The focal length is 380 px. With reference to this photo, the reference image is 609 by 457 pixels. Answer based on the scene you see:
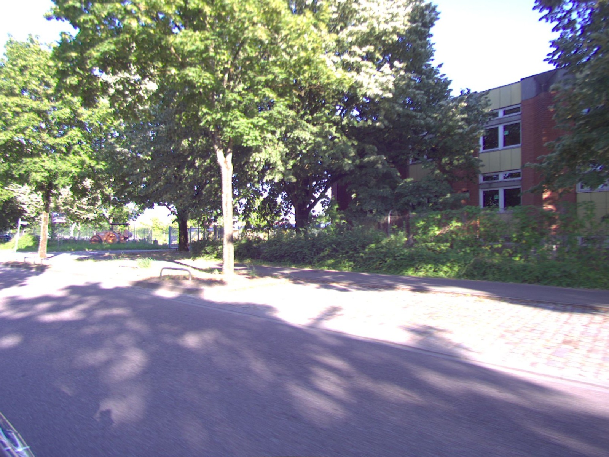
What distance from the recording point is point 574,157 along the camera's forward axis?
11.9m

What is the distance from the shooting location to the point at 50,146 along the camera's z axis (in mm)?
23345

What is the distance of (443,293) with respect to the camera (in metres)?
9.47

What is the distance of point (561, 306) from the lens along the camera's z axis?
25.3 feet

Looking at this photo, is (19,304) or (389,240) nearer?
(19,304)

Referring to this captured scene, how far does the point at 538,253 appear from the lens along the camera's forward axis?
10.6 meters

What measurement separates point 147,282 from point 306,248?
22.4ft

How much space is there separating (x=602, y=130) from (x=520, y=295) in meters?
6.49

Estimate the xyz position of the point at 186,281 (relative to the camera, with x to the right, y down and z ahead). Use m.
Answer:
(-3.28, 1.42, 10.48)

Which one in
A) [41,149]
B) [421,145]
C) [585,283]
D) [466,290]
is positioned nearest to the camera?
[466,290]

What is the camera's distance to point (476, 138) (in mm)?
16853

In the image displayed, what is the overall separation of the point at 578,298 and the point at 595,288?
202 centimetres

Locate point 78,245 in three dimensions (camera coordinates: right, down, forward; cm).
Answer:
(-2417, 175, 3992)

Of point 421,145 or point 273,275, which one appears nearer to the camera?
point 273,275

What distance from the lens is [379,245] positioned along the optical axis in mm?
14228

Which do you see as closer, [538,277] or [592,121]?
[538,277]

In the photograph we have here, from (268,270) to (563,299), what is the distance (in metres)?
9.49

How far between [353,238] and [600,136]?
799cm

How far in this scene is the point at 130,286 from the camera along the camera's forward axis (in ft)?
37.5

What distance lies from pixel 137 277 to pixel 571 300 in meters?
11.6

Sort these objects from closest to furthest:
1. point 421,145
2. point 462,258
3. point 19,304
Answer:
point 19,304, point 462,258, point 421,145

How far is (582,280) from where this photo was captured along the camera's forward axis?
33.3 ft

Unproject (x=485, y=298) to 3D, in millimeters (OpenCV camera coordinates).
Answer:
(4071, 1519, 8701)
